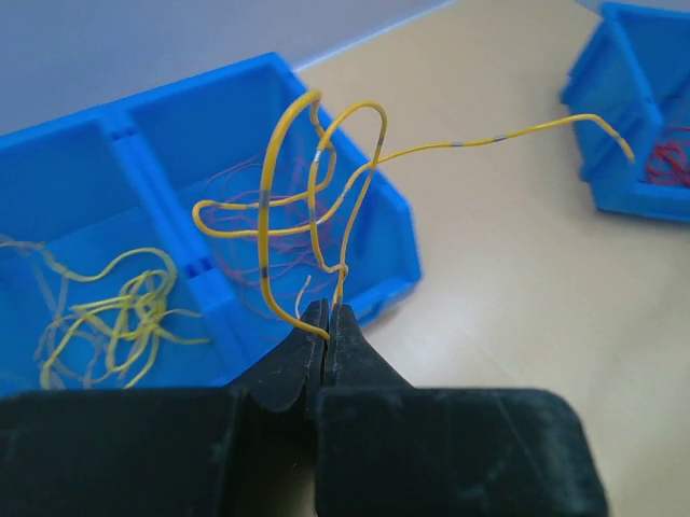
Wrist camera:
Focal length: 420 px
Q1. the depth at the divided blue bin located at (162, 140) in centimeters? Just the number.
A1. 36.8

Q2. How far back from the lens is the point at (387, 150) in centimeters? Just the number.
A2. 48.8

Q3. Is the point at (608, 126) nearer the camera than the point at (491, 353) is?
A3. no

